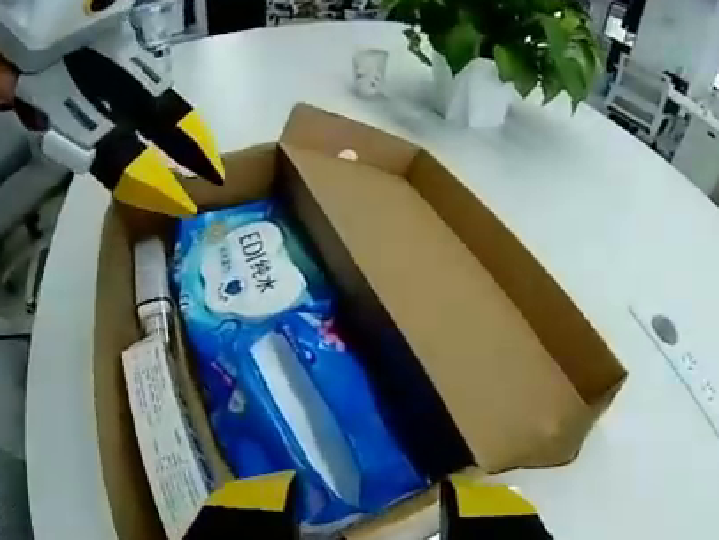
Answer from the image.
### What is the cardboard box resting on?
The cardboard box is resting on the white table.

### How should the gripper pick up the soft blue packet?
Grip it gently by its sides and lift it straight up, without squeezing hard or pulling on the flap on top.

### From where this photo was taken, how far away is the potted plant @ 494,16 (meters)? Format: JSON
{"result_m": 0.411}

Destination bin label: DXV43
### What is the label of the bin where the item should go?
The item should go in the bin labelled DXV43.

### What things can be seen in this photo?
There is an open cardboard box holding a blue packet and a slim white item, along with a cup, a potted plant, a white table and black and yellow gripper fingers.

